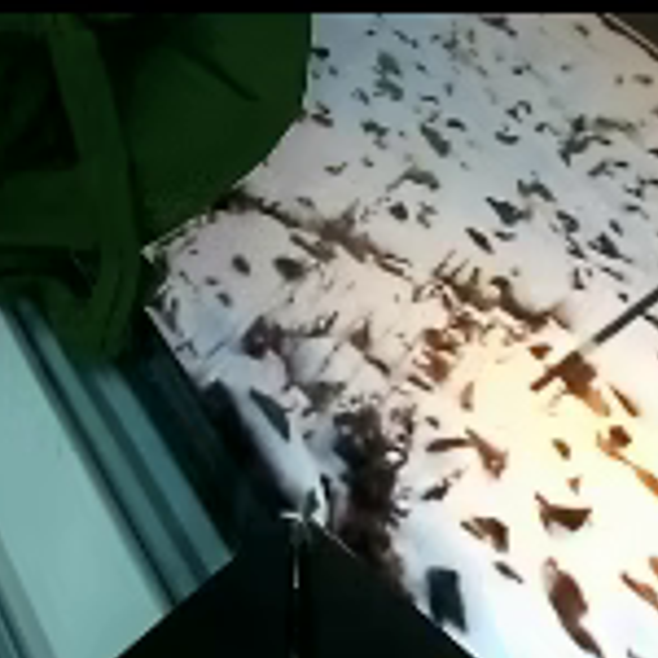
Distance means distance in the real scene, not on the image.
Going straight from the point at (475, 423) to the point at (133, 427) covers 7.7in.
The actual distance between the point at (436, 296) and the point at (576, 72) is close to 5.6in.
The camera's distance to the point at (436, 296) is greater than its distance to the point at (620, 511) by 3.3in.
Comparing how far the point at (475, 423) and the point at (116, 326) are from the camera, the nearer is the point at (475, 423).
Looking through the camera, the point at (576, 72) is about 21.5in away.
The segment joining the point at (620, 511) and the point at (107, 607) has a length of 10.2in.
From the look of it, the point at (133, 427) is 21.8in from the camera.
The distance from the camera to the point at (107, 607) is 19.9in.
